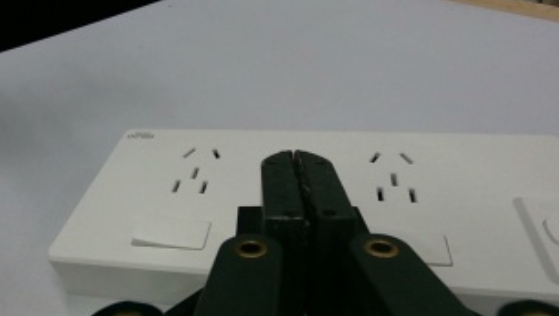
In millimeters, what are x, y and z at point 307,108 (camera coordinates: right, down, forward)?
(18, -32, 258)

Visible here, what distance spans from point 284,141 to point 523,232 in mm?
104

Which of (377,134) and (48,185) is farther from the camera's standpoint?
(48,185)

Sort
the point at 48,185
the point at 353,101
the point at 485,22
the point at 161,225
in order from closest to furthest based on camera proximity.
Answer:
the point at 161,225 → the point at 48,185 → the point at 353,101 → the point at 485,22

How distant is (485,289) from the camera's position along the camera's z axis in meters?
0.130

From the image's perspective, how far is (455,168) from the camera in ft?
0.565

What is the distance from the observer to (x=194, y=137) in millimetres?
200

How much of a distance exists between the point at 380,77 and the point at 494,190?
14.1 cm

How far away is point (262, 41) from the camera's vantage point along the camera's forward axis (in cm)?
34.2

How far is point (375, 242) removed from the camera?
0.070 metres

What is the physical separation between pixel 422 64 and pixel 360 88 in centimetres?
5.6

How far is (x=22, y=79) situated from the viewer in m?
0.316

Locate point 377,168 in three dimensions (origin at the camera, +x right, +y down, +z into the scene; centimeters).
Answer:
(4.2, 0.5, 17.5)

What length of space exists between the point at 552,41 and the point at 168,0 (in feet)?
1.200

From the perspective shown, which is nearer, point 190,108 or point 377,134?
point 377,134

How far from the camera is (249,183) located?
17.2 cm

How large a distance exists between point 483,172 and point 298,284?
127 mm

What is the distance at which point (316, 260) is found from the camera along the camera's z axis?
74 millimetres

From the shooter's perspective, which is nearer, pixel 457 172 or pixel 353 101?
pixel 457 172

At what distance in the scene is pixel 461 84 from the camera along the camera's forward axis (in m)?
0.269

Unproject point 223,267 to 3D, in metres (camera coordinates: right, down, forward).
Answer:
(-0.009, 0.018, 0.064)

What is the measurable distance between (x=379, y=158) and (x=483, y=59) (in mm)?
168

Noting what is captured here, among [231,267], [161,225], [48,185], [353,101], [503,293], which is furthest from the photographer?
[353,101]
